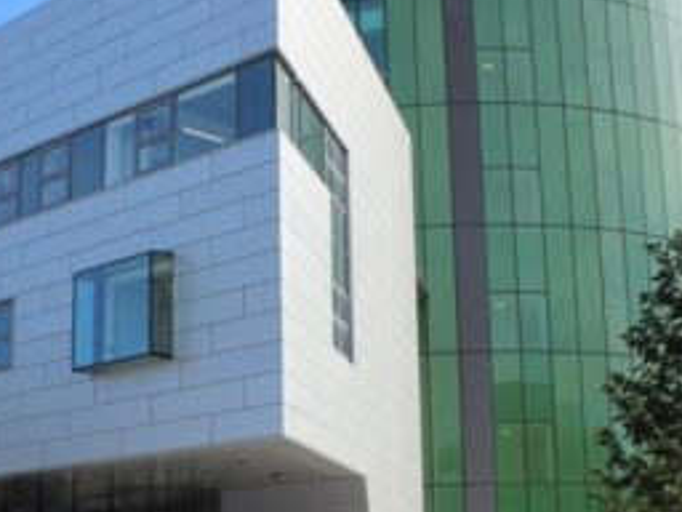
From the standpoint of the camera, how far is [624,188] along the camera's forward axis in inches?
1760

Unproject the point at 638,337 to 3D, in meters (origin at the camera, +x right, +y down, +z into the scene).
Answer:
(3.46, 0.95, 16.28)

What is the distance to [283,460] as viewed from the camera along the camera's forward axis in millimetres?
23974

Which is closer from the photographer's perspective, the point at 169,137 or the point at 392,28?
the point at 169,137

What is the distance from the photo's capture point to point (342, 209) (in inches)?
1063

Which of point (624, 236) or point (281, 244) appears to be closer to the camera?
point (281, 244)

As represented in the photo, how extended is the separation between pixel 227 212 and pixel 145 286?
6.53 feet

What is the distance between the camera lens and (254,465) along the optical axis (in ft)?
80.5

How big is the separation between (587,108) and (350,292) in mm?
20724

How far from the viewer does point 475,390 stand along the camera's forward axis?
42489 millimetres

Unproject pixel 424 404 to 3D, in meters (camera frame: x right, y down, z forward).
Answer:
(2.58, 4.58, 42.58)

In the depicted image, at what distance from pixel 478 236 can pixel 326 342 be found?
19.9 metres

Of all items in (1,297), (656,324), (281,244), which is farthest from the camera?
(1,297)

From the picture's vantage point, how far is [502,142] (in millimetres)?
44252

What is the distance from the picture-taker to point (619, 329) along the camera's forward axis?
43213 mm

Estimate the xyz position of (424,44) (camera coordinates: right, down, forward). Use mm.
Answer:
(2710, -6909, 45105)

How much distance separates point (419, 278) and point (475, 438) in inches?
206

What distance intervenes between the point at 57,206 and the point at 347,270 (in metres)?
5.74

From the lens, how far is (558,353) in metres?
42.8

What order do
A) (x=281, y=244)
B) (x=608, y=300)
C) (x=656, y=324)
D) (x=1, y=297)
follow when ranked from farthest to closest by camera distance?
(x=608, y=300)
(x=1, y=297)
(x=281, y=244)
(x=656, y=324)

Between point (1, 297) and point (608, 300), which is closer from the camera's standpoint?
point (1, 297)

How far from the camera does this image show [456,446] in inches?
1660

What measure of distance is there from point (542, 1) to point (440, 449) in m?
15.1
